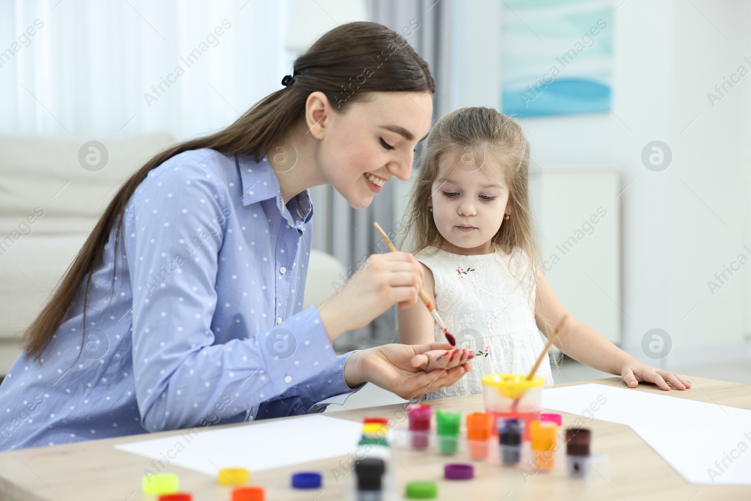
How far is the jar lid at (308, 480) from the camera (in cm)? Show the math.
Edges: (290, 480), (322, 480)
Physical span ≈ 3.1 cm
Apparent span = 322 − 290 = 32 px
Focal length ≈ 1640 px
Distance from the camera = focal length × physical span ÷ apparent span = 1640 × 3.1 ÷ 32 = 158.9 cm
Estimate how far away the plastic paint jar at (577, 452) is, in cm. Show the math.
Edges: (578, 427), (576, 477)
Physical span ≈ 5.1 cm
Apparent span = √((578 − 576)² + (477 − 427)²) = 50 px
Distance from the camera = focal length × physical span ÷ apparent span = 1640 × 5.1 ÷ 50 = 167.3 cm
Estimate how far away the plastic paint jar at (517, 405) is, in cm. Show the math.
Edges: (524, 375), (524, 439)
Physical span ≈ 7.3 cm
Apparent span = 439 − 375 = 64 px
Distance from the camera = focal length × physical span ÷ apparent span = 1640 × 7.3 ÷ 64 = 187.1 cm
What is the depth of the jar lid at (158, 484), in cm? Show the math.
Edges: (141, 486), (179, 482)
Physical span ≈ 3.7 cm
Apparent span = √((179 − 141)² + (486 − 482)²) = 38 px
Distance from the camera = focal length × physical span ÷ apparent span = 1640 × 3.7 ÷ 38 = 159.7 cm
